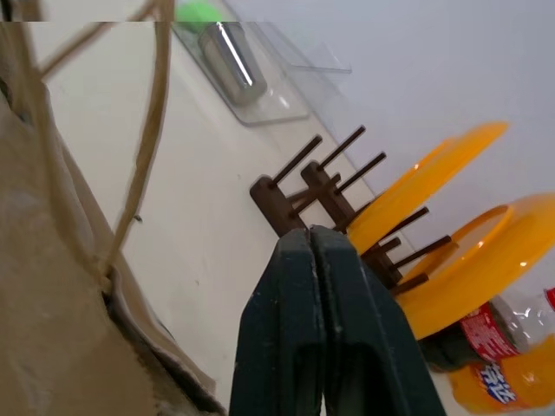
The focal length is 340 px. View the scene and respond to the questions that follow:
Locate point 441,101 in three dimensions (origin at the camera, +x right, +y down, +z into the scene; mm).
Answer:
(233, -144, 464)

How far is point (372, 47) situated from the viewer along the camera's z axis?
19.55 inches

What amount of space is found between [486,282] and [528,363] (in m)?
0.176

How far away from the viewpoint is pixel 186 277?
259 millimetres

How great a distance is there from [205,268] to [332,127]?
365 millimetres

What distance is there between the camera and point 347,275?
0.068m

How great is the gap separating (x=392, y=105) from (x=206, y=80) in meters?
0.268

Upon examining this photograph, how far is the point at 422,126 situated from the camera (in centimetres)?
48.3

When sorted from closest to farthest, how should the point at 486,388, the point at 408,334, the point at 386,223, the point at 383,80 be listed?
the point at 408,334 < the point at 386,223 < the point at 486,388 < the point at 383,80

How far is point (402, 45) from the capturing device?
47.5 centimetres

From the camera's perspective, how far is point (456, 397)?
1.244 ft

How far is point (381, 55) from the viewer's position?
0.492 m

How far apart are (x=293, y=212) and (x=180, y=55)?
24.6cm

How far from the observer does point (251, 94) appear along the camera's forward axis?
15.96 inches

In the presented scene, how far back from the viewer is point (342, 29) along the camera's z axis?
514mm

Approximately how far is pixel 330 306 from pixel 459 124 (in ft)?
1.581

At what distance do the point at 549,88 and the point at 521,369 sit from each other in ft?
1.047

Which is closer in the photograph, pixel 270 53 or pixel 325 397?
pixel 325 397

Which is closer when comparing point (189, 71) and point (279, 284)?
point (279, 284)

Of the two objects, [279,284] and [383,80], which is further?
[383,80]

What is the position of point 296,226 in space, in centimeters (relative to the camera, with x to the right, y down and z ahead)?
(2.4, 1.9, 34.2)

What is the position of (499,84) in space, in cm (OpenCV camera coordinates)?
(28.7, -15.5, 42.6)

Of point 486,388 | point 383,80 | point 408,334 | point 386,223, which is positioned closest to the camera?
point 408,334
